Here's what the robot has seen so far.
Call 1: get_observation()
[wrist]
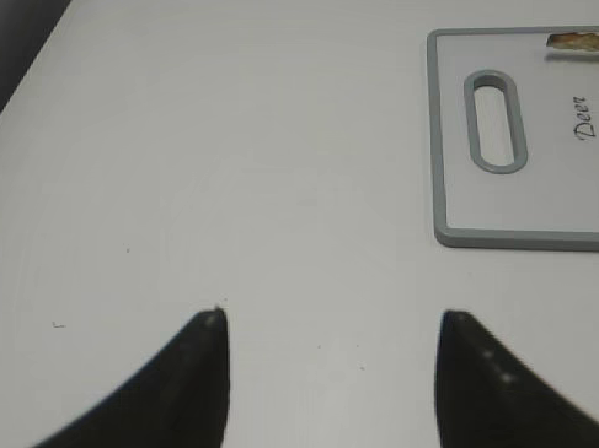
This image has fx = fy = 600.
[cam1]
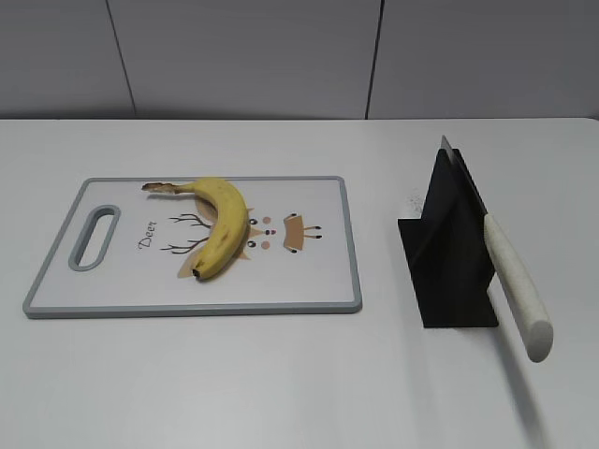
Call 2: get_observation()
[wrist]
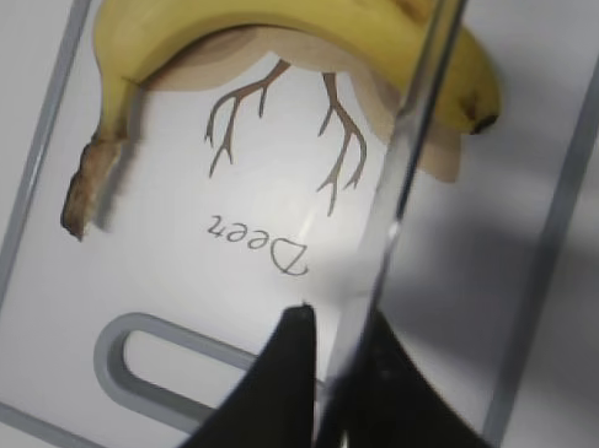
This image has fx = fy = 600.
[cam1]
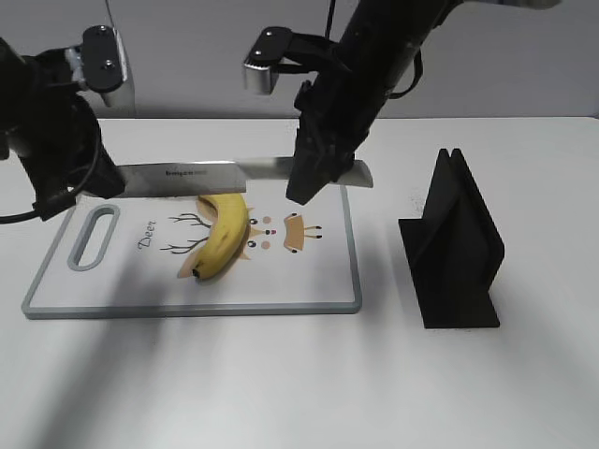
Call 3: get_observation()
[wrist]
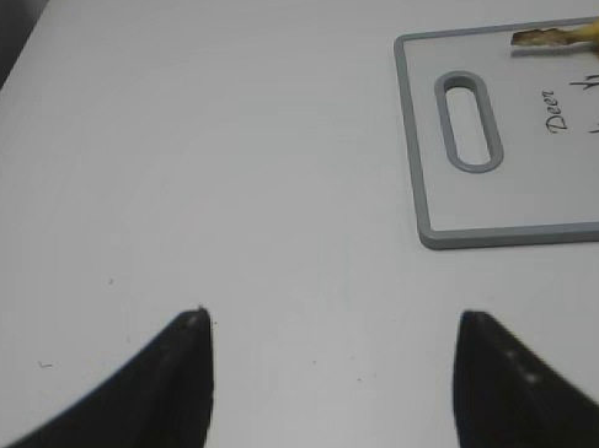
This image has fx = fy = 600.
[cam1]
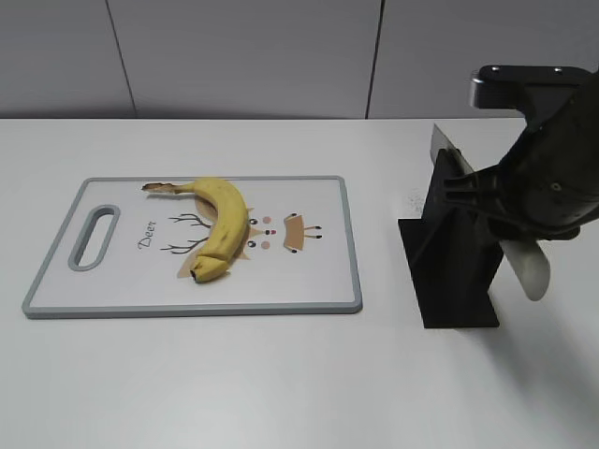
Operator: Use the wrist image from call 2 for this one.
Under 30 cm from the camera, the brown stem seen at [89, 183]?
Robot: Yes
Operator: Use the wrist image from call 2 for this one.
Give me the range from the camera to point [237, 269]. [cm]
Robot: 25.6
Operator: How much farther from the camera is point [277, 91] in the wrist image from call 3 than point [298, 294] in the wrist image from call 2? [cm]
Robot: 26.5
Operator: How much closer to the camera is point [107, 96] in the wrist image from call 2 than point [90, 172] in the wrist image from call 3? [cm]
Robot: 24.3
